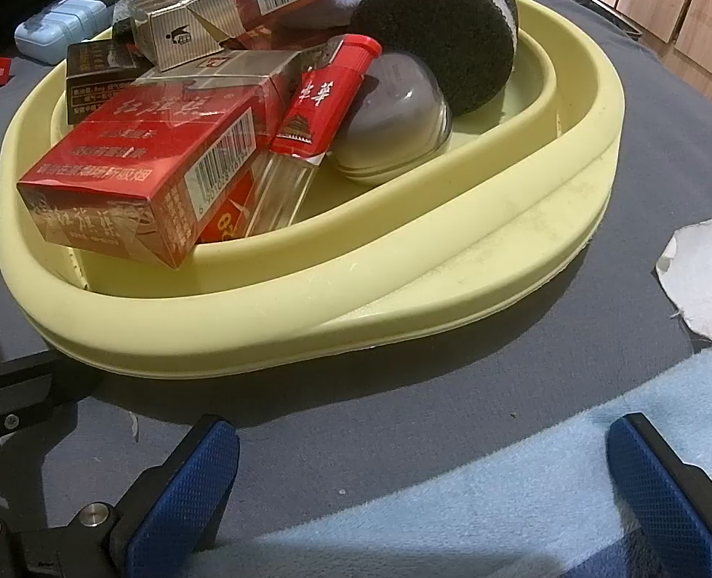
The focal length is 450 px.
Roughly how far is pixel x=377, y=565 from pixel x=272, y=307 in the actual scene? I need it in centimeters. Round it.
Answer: Around 7cm.
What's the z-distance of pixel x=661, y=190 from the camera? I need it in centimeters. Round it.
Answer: Around 18cm.
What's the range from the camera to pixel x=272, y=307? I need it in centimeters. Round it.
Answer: Around 9cm.
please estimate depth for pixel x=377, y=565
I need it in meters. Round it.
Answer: Around 0.10m.
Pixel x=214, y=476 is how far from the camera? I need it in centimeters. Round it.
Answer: Around 10cm.
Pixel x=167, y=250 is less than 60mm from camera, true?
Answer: No.
